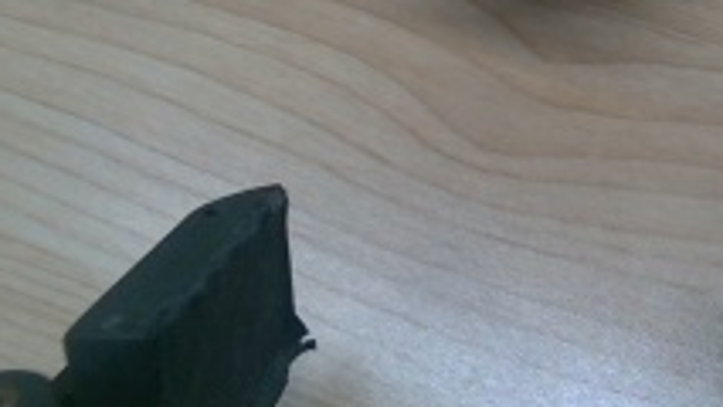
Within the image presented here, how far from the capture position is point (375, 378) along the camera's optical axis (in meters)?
0.11

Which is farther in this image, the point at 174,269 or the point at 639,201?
the point at 639,201

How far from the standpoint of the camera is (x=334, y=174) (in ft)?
0.44

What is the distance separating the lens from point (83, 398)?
0.07 meters

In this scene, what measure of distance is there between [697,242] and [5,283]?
0.374 feet

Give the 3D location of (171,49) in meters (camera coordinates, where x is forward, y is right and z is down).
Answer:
(0.160, -0.038, -0.032)

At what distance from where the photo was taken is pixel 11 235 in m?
0.14

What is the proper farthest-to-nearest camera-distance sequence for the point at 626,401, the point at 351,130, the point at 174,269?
the point at 351,130 → the point at 626,401 → the point at 174,269

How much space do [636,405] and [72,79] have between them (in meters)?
0.12

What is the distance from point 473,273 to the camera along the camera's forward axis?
11.8 centimetres

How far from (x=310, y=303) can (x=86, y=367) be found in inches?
2.21

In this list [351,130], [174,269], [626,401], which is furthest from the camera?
[351,130]

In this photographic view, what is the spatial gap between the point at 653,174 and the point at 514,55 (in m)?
0.04

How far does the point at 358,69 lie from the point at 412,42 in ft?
0.04

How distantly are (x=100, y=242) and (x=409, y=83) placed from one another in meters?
0.06

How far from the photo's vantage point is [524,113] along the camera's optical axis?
135mm

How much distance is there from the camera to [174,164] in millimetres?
142

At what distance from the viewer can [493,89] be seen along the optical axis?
0.14 m

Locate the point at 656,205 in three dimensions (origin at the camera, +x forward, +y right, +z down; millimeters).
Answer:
(119, 50, 0)

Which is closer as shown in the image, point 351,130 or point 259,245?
point 259,245

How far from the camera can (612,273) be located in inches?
4.46

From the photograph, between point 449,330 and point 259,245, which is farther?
point 449,330

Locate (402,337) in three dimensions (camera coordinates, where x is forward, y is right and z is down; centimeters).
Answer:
(11.4, 0.7, 2.0)
